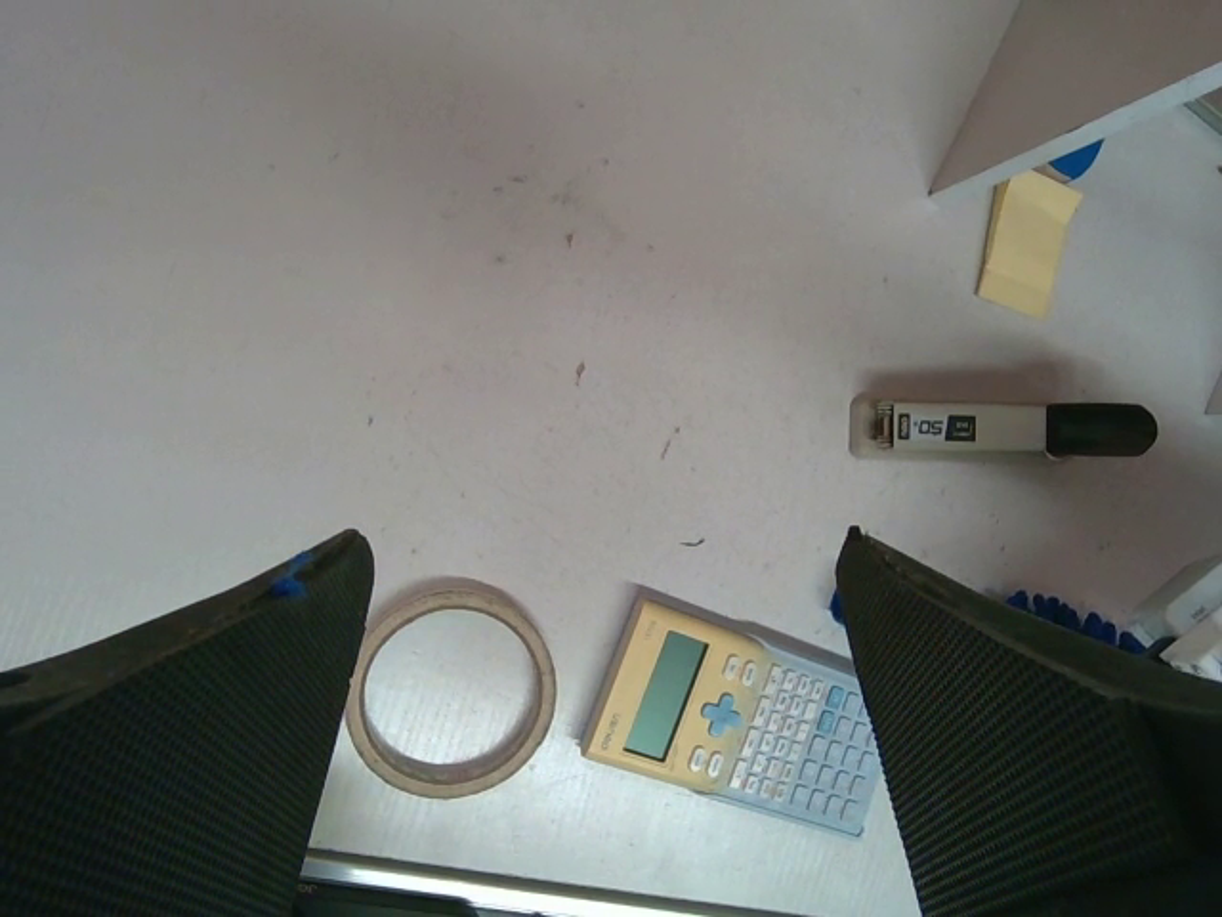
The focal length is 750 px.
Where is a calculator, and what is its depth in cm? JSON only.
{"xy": [745, 721], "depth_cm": 36.5}
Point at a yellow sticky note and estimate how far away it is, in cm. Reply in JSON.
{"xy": [1033, 205], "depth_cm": 42.1}
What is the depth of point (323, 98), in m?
0.32
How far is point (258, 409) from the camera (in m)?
0.31
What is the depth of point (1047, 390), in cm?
43.8
